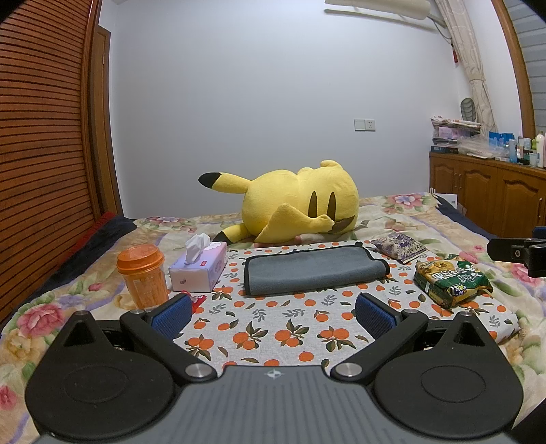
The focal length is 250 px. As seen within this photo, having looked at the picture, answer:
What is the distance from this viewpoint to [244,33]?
1.451 metres

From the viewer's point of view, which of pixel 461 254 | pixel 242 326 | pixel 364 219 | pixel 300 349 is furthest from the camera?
pixel 364 219

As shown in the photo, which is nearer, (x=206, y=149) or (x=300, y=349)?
(x=300, y=349)

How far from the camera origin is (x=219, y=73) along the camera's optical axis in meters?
1.555

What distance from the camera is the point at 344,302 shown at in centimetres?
44.0

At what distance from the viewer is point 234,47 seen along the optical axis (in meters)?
1.489

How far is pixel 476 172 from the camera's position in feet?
4.054

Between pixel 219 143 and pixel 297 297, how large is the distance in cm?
155.3

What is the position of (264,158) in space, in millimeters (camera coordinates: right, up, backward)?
(-78, 561, -1785)

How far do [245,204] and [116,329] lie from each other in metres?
0.734

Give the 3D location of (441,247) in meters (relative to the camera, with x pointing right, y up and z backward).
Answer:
(0.494, -0.032, -0.641)

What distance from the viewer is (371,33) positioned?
145.1cm

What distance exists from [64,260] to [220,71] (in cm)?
162.0

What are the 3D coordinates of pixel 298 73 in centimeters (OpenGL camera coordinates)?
(17.0, 118.8, -158.2)

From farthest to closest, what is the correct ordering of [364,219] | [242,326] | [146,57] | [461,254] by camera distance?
[146,57] > [364,219] > [461,254] > [242,326]

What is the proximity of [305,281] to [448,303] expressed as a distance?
0.916ft

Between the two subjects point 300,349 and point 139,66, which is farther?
point 139,66

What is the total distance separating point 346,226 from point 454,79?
6.842ft

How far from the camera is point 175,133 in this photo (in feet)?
5.532

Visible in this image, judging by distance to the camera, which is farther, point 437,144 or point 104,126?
point 437,144

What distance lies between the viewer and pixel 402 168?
182.1 cm

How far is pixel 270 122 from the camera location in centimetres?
169.8

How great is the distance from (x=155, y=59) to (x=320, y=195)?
5.897 ft
